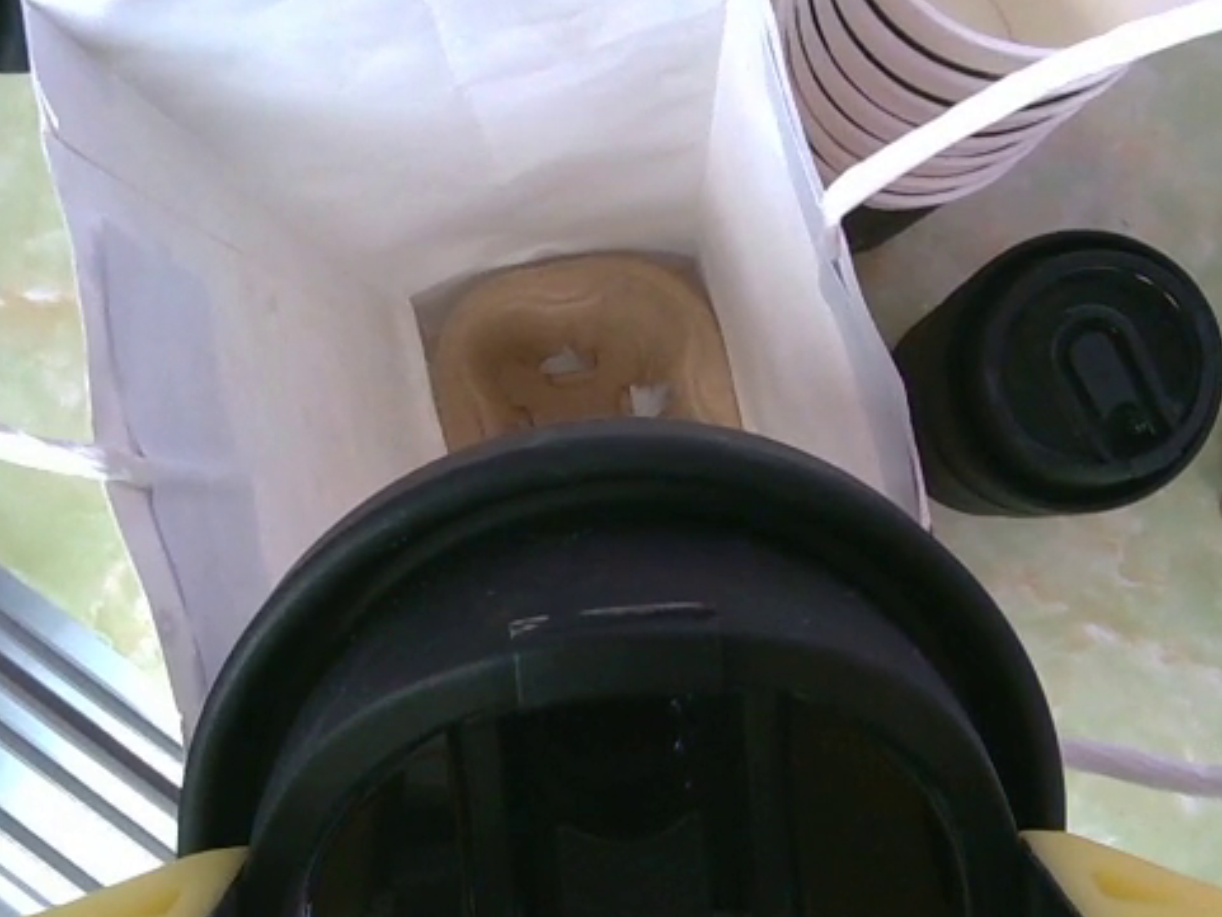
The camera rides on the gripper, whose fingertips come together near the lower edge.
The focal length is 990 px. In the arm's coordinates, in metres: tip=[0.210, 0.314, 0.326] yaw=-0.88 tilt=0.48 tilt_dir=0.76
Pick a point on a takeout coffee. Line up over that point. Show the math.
Takeout coffee: pixel (623, 788)
Spot straight below the gripper: (635, 897)
Error right in the image ≈ -0.001 m
Error up in the image ≈ 0.013 m
Image right, in the arm's axes = (cos(yaw), sin(yaw)) = (cos(-0.88), sin(-0.88)) = (0.637, -0.771)
Image up, in the arm's axes = (-sin(yaw), cos(yaw)) = (0.771, 0.637)
Move = error right × image right + error up × image up = -0.001 × (0.637, -0.771) + 0.013 × (0.771, 0.637) = (0.009, 0.009) m
Target = tip + move = (0.210, 0.314) + (0.009, 0.009) = (0.219, 0.323) m
Length of the move = √(0.009² + 0.009²) = 0.013 m
Lined up before moving (within 0.02 m)? 0.013 < 0.02, so yes
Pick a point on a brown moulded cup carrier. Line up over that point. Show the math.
Brown moulded cup carrier: pixel (560, 356)
Spot straight below the gripper: (635, 897)
Error right in the image ≈ -0.036 m
Error up in the image ≈ 0.112 m
Image right, in the arm's axes = (cos(yaw), sin(yaw)) = (cos(-0.88), sin(-0.88)) = (0.637, -0.771)
Image up, in the arm's axes = (-sin(yaw), cos(yaw)) = (0.771, 0.637)
Move = error right × image right + error up × image up = -0.036 × (0.637, -0.771) + 0.112 × (0.771, 0.637) = (0.063, 0.099) m
Target = tip + move = (0.210, 0.314) + (0.063, 0.099) = (0.273, 0.413) m
Length of the move = √(0.063² + 0.099²) = 0.117 m
Lined up before moving (within 0.02 m)? 0.117 ≥ 0.02, so no
